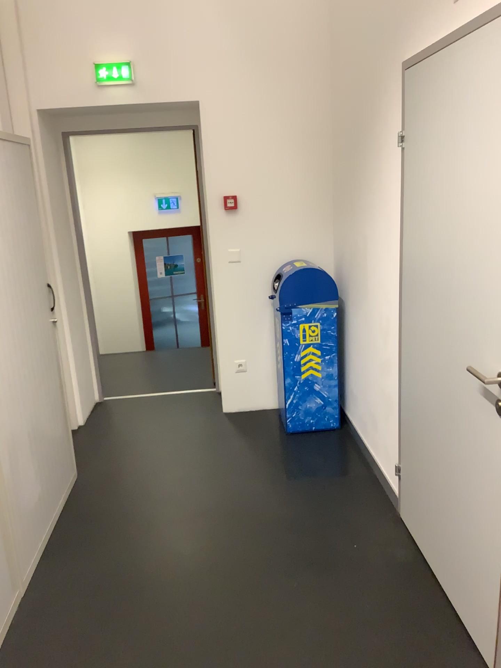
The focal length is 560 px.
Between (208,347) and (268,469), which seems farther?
(208,347)

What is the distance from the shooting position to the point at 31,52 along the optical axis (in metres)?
3.38

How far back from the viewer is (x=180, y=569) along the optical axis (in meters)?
2.41

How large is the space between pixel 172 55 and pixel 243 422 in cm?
241

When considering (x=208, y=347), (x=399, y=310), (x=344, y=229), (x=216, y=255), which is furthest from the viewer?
(x=208, y=347)

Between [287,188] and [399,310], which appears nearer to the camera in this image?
[399,310]

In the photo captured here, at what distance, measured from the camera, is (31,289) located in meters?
2.81

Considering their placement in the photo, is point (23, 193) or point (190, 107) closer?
point (23, 193)

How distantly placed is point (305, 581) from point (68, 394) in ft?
5.73

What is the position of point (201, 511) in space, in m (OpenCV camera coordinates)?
(-0.25, 0.94, 2.84)

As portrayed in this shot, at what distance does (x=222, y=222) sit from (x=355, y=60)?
1.28m

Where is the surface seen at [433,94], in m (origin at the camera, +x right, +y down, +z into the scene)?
(0.63, -0.79, 1.90)

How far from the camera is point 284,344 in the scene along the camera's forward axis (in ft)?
11.5

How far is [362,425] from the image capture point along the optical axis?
10.8 ft

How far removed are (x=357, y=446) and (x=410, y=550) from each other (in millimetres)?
1018

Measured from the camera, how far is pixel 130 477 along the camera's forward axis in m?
3.19

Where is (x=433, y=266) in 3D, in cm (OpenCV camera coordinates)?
(67, -22, 205)

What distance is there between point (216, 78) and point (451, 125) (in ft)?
6.91

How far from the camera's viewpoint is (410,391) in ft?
7.93

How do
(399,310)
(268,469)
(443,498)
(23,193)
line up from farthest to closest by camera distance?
(268,469), (23,193), (399,310), (443,498)

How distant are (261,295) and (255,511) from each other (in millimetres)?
1557

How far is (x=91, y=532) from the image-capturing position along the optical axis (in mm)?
2705

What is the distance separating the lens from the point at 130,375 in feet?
16.1
